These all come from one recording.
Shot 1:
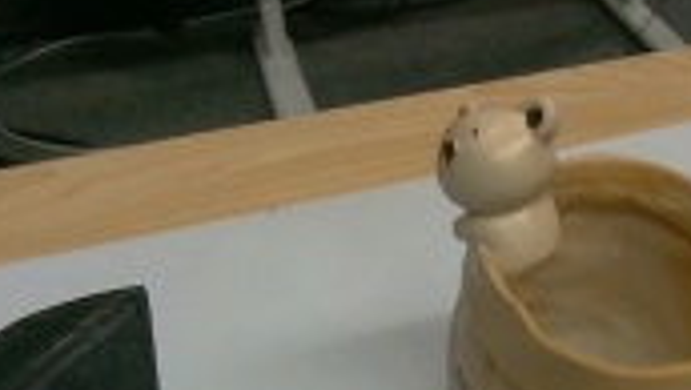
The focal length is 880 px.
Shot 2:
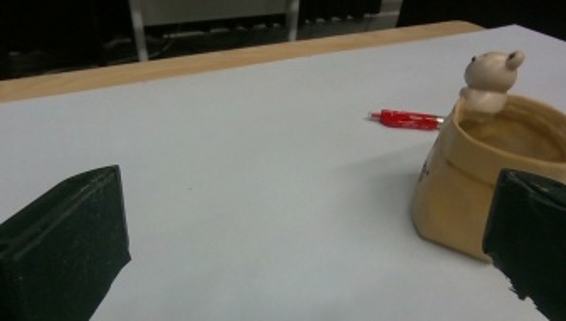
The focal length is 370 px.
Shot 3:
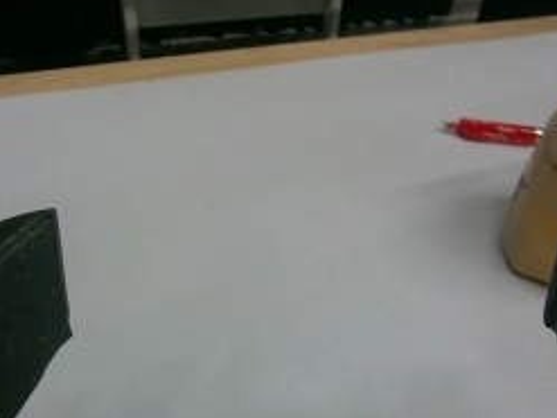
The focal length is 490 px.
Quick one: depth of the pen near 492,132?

The depth is 0.34 metres.

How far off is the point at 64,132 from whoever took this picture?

Maybe 0.33 metres.

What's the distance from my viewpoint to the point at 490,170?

Around 0.32 metres.

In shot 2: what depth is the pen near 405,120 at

Somewhere near 0.34 metres.

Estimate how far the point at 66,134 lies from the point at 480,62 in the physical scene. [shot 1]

Approximately 0.79 metres.

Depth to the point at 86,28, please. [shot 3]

1.81 metres or so.

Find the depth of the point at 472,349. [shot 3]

0.20 metres from the camera.

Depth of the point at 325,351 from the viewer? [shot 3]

Around 0.20 metres.

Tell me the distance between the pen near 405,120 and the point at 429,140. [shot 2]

Approximately 0.03 metres.

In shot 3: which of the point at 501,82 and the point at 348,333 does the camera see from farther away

I'd go with the point at 501,82.

